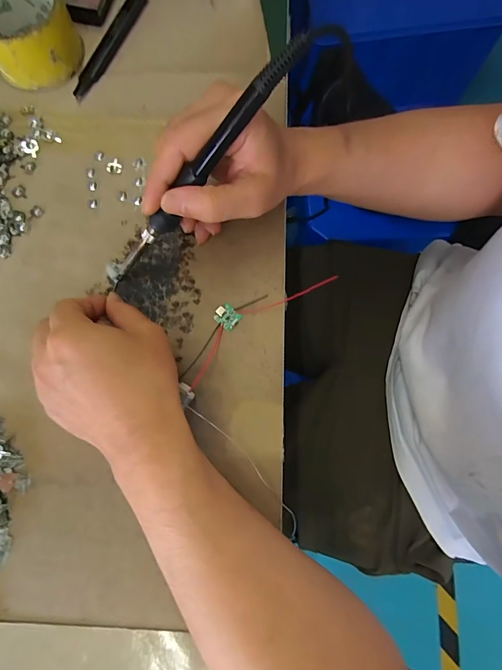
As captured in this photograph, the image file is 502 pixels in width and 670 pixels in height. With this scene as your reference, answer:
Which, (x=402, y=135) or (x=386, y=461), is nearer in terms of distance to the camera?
(x=402, y=135)

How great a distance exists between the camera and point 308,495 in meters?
0.413

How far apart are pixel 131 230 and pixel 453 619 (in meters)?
1.206

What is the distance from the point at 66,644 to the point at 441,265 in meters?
0.501

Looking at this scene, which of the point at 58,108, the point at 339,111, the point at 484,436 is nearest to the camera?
the point at 484,436

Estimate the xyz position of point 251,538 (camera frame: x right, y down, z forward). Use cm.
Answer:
(0.0, 11.9, 20.6)

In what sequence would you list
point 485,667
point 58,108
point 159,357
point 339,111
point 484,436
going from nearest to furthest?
point 159,357
point 484,436
point 58,108
point 339,111
point 485,667

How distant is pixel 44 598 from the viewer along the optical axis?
9.63 inches

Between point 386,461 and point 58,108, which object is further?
point 386,461

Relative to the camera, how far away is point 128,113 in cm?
34.2

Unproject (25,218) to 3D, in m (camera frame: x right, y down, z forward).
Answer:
(-0.203, -0.103, 0.312)

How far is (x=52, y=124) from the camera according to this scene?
33.6 cm

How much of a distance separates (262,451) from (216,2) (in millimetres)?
451

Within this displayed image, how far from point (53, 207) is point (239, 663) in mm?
363

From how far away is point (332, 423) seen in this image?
0.443 metres

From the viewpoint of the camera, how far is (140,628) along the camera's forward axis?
245mm

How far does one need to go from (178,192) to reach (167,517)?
0.654 feet

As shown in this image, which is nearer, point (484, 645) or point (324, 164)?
point (324, 164)

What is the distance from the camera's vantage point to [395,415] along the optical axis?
399mm

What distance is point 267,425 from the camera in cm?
28.3

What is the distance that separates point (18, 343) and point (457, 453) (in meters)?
0.379

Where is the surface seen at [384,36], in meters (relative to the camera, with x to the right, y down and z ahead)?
(0.353, -0.794, 0.999)

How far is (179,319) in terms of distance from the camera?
0.299 metres
